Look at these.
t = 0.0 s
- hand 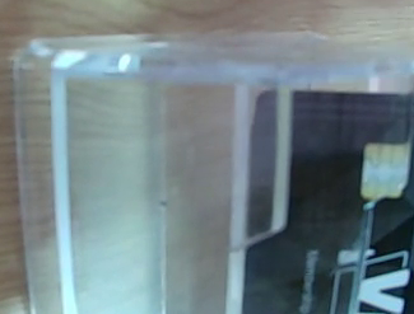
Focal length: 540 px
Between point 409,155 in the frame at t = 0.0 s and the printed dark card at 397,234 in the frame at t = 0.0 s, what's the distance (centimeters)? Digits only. 1.7
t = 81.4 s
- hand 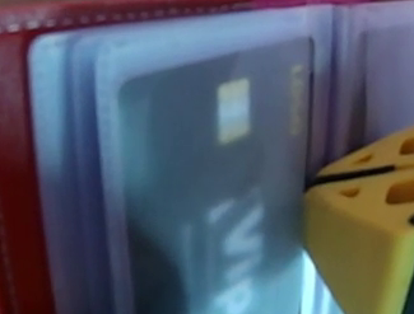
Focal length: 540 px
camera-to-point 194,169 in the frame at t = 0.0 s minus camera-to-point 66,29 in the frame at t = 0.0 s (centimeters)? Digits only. 3.3
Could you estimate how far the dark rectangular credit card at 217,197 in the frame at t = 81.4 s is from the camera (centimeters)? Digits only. 10.4
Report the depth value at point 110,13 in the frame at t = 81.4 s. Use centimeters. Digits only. 8.7
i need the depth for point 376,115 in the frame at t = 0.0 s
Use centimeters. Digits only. 10.4
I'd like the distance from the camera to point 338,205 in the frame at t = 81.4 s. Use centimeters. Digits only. 10.9
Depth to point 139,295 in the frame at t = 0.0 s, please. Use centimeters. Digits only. 12.5
